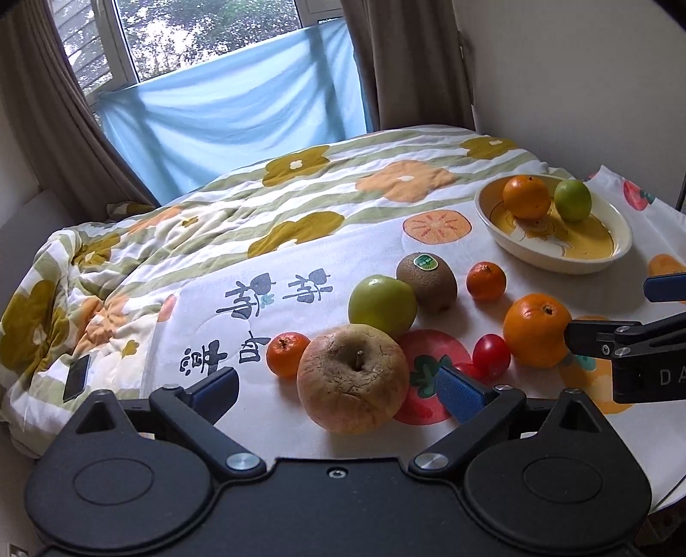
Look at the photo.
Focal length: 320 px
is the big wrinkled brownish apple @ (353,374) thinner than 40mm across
nope
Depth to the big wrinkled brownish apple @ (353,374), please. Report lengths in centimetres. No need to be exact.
18cm
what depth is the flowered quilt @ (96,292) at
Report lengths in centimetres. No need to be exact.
81cm
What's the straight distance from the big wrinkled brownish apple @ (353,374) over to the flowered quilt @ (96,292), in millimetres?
1002mm
